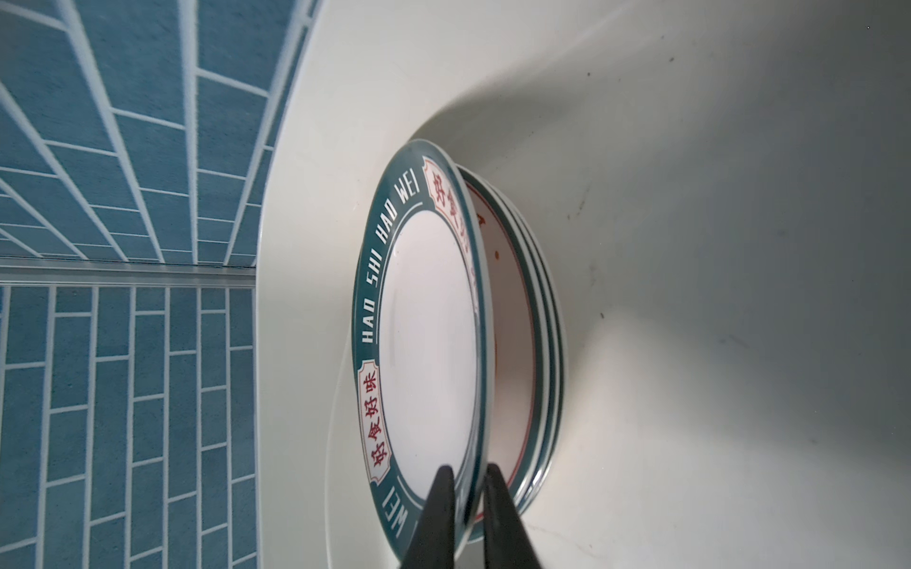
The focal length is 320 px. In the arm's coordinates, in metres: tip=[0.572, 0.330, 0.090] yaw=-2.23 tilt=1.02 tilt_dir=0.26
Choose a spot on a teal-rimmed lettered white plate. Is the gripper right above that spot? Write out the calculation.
Teal-rimmed lettered white plate: pixel (422, 313)
Going straight down, the gripper lands at: (574, 436)
Gap right in the picture: about -0.072 m
Gap up in the picture: about 0.048 m
Picture right, in the arm's axes = (cos(yaw), sin(yaw)) = (cos(-2.23), sin(-2.23)) = (-0.612, -0.790)
Picture up, in the arm's axes = (-sin(yaw), cos(yaw)) = (0.790, -0.612)
Move = gap right * picture right + gap up * picture up = -0.072 * (-0.612, -0.790) + 0.048 * (0.790, -0.612) = (0.082, 0.028) m
New position = tip + move = (0.572, 0.330) + (0.082, 0.028) = (0.654, 0.358) m
Distance to move = sqrt(0.082^2 + 0.028^2) = 0.087 m
Lined up (within 0.02 m)? 0.087 >= 0.02, so no
